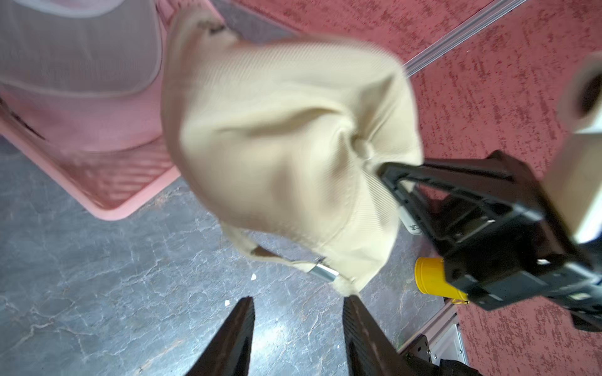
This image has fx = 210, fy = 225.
Looking through the wrist camera, the vertical separation between the gripper's forward line and the cap seen at (286, 146) is 59 millimeters up.
Moving straight along its axis, the tool tip reaches the level of the cap seen at (286, 146) after 33 millimeters.
